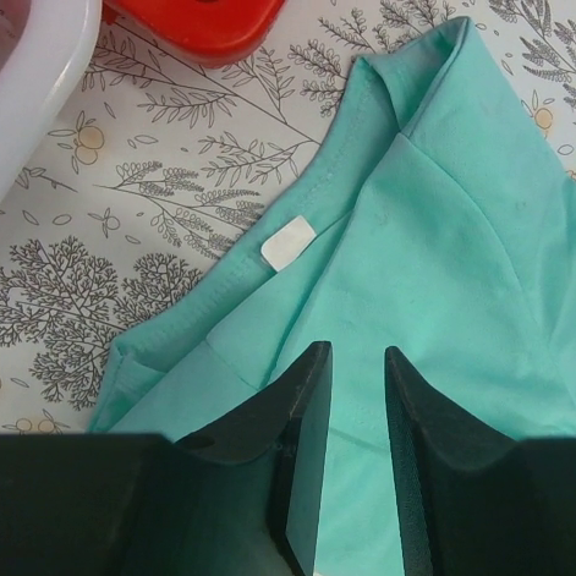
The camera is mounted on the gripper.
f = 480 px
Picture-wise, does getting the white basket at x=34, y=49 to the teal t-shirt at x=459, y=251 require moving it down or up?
Down.
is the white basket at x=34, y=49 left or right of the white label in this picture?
Left.
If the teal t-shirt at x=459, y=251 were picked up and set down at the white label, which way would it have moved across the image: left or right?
Left.
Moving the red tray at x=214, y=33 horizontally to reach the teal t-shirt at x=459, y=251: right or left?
Right.
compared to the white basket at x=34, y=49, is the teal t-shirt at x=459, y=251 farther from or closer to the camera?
Farther.
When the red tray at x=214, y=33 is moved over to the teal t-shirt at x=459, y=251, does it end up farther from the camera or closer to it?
Farther.
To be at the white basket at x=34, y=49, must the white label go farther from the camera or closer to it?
Closer.
